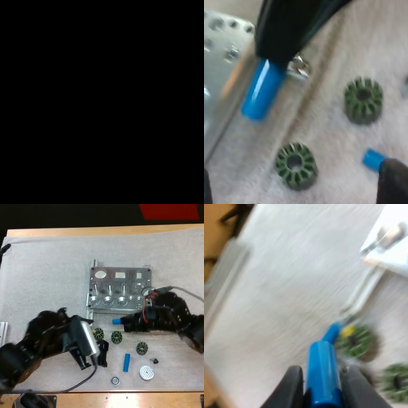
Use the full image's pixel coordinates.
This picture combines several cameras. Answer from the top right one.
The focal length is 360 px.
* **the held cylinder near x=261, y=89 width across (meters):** 0.015
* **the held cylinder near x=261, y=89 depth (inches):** 7.8
